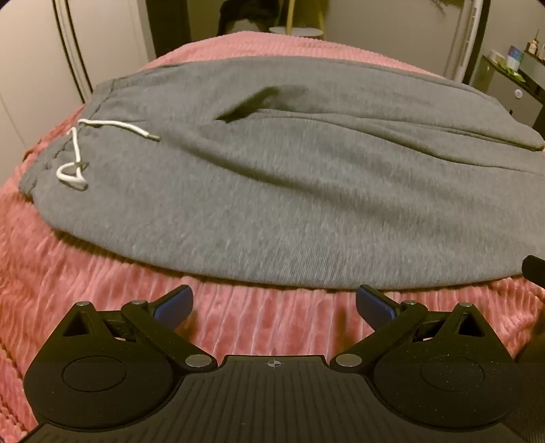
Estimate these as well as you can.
* **the pale wardrobe door at x=102, y=44 vs the spot at x=262, y=200 farther:** The pale wardrobe door at x=102, y=44.
* **the spot at x=335, y=223 camera range:** 21 cm.
* **the spot at x=207, y=83 distance to camera:** 36 cm.
